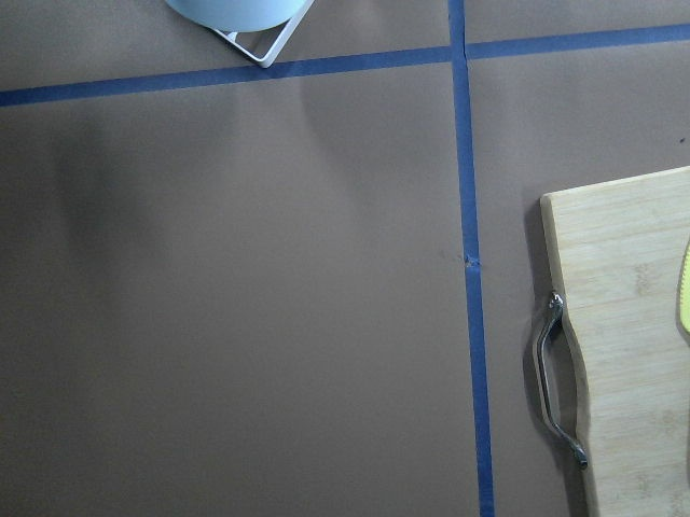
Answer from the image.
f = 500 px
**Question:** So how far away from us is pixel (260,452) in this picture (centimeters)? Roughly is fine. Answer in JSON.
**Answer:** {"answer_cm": 34}

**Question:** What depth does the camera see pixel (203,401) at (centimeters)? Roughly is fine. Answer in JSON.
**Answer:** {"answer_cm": 34}

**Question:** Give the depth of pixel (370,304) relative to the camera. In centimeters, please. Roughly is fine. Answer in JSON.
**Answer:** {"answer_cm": 33}

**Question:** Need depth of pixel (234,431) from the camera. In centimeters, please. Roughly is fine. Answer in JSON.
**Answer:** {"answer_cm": 34}

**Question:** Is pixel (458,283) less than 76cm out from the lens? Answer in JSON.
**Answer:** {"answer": true}

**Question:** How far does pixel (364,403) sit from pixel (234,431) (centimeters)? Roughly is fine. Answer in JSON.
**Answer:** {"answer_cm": 9}

